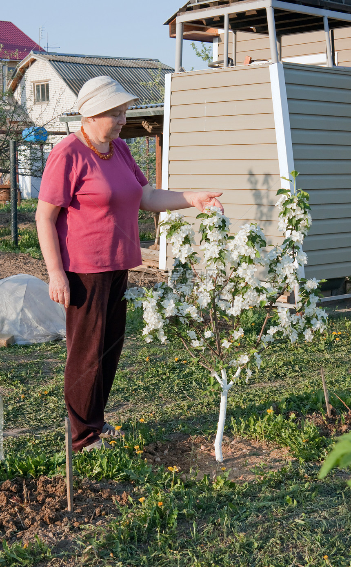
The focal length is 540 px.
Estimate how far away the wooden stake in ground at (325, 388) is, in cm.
332.8
